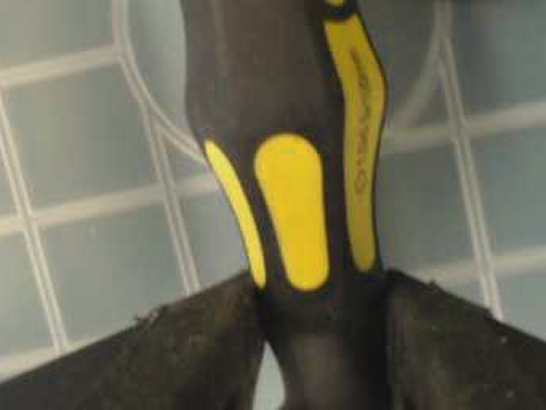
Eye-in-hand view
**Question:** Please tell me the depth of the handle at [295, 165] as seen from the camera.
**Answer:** Maybe 125 millimeters.

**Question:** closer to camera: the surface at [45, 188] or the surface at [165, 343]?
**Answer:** That's the surface at [165, 343].

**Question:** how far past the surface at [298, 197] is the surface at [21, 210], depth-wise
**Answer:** I'd say 66 millimeters.

